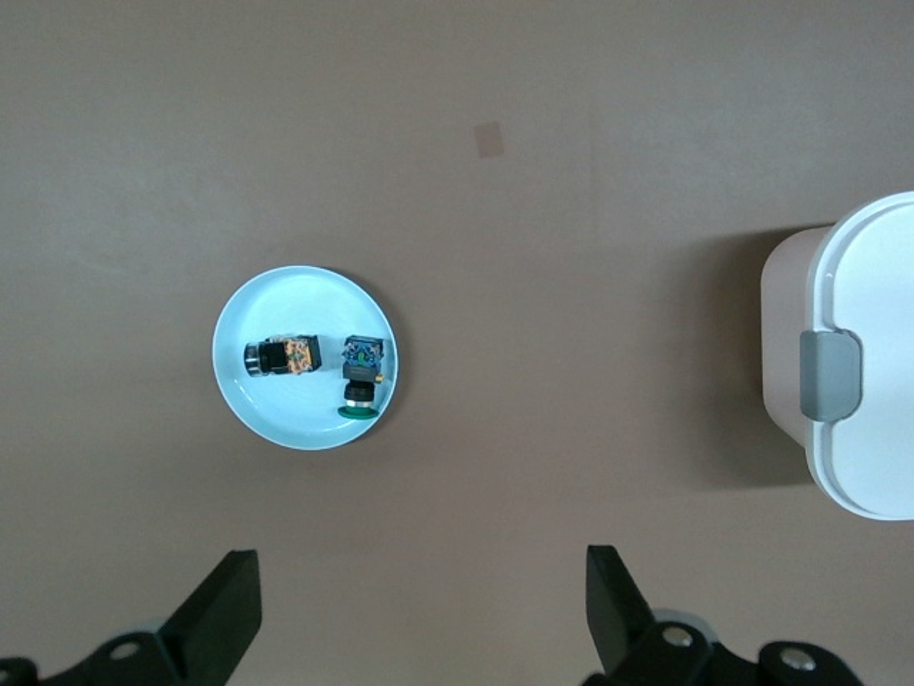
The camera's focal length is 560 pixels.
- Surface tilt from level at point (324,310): 2 degrees
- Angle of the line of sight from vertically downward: 11 degrees
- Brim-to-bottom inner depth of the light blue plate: 13 millimeters
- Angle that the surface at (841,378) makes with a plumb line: 89 degrees
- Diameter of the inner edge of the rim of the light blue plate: 173 millimeters
